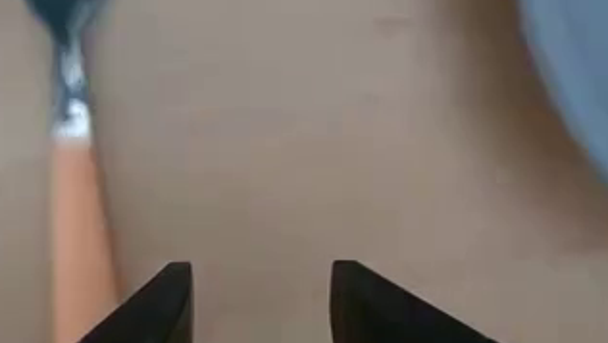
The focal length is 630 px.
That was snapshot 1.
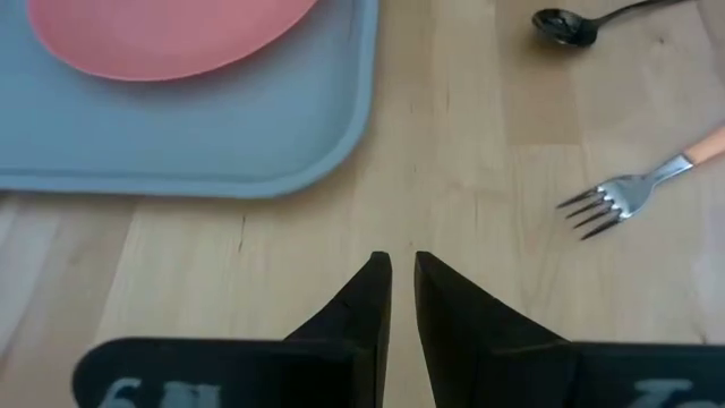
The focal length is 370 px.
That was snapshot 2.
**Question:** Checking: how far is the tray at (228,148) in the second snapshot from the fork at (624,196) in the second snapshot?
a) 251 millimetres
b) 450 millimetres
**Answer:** a) 251 millimetres

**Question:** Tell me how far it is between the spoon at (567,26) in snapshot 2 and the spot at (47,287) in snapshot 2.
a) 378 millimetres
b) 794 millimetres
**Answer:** a) 378 millimetres

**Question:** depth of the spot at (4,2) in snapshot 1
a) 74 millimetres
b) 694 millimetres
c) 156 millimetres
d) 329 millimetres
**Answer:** c) 156 millimetres

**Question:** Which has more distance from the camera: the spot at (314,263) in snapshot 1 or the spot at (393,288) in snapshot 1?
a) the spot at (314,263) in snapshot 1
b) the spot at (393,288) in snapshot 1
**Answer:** a) the spot at (314,263) in snapshot 1

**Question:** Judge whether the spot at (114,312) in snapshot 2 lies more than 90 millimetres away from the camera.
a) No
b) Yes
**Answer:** b) Yes

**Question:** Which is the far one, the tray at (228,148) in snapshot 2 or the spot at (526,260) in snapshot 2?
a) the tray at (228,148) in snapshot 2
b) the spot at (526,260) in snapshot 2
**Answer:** a) the tray at (228,148) in snapshot 2

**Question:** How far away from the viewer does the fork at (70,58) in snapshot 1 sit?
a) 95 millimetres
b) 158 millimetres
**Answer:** b) 158 millimetres

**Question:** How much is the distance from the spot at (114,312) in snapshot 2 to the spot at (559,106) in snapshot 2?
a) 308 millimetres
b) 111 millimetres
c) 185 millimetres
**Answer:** a) 308 millimetres

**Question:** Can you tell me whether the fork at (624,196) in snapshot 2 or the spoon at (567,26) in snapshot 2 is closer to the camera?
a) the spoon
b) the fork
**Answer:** b) the fork

